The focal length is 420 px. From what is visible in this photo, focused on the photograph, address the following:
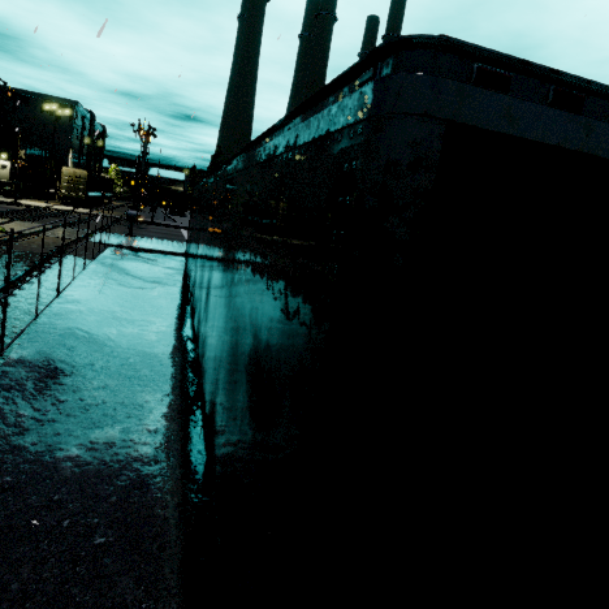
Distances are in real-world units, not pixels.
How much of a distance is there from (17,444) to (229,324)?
394 centimetres

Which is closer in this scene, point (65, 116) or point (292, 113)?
point (292, 113)

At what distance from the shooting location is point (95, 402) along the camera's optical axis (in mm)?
6728

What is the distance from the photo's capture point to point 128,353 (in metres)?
8.88

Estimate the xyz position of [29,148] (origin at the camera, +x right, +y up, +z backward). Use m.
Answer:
(-36.92, 20.77, -51.48)

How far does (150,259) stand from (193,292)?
13.1m

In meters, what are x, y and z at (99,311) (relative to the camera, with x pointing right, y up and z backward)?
(-5.32, -0.16, -10.50)

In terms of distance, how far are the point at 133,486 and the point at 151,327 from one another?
622 centimetres

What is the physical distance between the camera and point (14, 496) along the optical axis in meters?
4.59

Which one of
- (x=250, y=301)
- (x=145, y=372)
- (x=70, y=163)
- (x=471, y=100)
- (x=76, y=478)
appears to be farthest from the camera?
(x=70, y=163)

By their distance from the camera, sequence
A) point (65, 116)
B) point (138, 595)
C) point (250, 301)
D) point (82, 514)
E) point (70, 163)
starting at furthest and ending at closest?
point (70, 163) → point (65, 116) → point (82, 514) → point (138, 595) → point (250, 301)

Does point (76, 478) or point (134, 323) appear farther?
point (134, 323)

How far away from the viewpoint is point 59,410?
20.7 ft

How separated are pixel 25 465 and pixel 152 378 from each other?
300 cm

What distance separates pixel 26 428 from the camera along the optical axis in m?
5.73

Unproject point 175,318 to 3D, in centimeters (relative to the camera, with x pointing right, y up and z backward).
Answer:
(-380, -36, -1195)

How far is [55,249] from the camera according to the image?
15367 mm

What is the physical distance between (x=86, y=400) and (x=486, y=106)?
23.6 ft

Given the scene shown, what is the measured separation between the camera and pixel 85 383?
7215 millimetres

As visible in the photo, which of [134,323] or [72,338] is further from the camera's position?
[134,323]

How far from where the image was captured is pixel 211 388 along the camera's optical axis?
4.20 meters

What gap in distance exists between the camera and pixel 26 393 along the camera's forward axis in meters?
6.41

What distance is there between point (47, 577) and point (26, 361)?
4.42 meters
